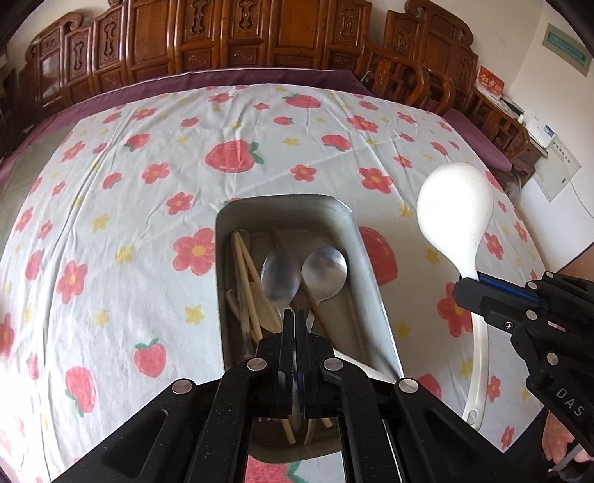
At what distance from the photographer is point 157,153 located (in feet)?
1.024

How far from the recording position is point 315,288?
0.713ft

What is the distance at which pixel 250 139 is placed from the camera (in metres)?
0.350

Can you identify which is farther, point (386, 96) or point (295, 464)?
point (386, 96)

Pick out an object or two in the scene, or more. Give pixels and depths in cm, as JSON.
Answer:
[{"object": "white tablecloth", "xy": [146, 195], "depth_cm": 26.5}, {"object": "white plastic ladle", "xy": [453, 214], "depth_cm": 10.6}, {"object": "rectangular metal tray", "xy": [367, 264], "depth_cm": 19.0}]

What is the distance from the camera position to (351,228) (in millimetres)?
215

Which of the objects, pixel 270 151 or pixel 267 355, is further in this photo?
pixel 270 151

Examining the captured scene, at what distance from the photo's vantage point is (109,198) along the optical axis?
10.04 inches

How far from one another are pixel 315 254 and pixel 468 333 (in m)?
0.215

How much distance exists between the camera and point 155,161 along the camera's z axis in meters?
0.302

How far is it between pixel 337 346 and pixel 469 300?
12.7 centimetres

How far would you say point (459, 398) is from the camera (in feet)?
0.576

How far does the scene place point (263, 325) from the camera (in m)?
0.189

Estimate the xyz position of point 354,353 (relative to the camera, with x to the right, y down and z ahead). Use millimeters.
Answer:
(53, 101, 197)

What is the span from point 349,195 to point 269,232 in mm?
125

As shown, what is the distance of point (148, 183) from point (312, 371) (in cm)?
31.4

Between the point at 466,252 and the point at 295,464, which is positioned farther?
the point at 295,464

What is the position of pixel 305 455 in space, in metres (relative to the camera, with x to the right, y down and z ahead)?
(0.006, 0.136, 0.109)
